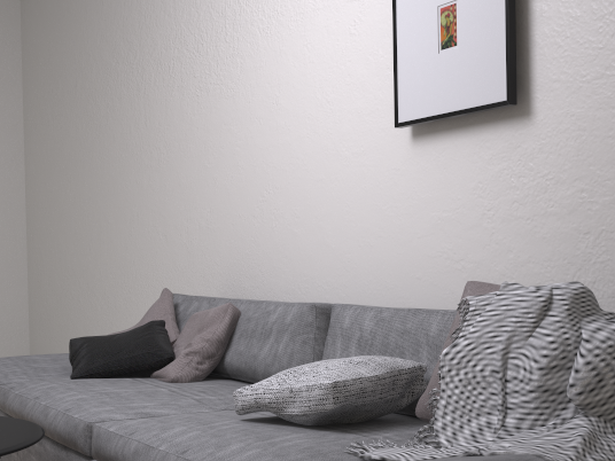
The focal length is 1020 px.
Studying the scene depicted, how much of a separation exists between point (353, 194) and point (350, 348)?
811 millimetres

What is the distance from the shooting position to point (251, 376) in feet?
12.3

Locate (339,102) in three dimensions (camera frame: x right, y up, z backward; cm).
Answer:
(12, 49, -395)

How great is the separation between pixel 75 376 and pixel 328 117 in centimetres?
140

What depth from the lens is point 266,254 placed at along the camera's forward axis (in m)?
4.45

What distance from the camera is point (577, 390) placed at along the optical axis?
7.11ft

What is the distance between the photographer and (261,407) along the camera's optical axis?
2726 millimetres

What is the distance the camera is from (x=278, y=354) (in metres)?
3.56

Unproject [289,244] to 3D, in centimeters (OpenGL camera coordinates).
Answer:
(-8, -6, -428)

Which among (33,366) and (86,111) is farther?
(86,111)

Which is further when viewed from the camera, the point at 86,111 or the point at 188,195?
the point at 86,111

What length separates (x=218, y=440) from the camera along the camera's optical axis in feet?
8.25

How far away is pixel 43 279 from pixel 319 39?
397 centimetres

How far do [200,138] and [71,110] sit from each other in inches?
79.2

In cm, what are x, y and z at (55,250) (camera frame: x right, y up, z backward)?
(-176, -14, -707)

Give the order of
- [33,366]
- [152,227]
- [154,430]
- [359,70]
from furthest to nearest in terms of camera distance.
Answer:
[152,227], [33,366], [359,70], [154,430]

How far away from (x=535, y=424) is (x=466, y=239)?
44.6 inches

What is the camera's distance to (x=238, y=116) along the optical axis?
15.4 ft

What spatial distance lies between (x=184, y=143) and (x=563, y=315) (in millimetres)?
3177

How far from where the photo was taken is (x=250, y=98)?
4572 millimetres

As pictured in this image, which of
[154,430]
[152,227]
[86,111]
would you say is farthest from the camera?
[86,111]

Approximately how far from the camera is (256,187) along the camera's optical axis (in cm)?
453

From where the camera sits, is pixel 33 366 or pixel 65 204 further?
pixel 65 204
